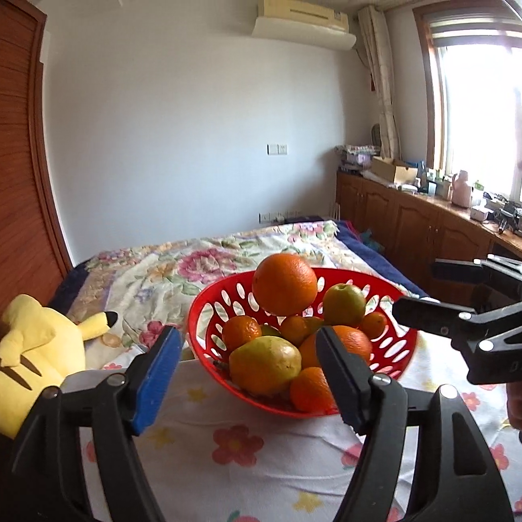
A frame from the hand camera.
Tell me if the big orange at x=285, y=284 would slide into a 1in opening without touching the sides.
No
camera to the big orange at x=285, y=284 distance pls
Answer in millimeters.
~282mm
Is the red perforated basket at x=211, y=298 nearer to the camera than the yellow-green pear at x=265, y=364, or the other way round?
The yellow-green pear
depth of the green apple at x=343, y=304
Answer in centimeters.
~27.1cm
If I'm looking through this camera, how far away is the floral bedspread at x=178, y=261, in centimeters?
~113.1cm
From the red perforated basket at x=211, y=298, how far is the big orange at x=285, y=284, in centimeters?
~8.8cm
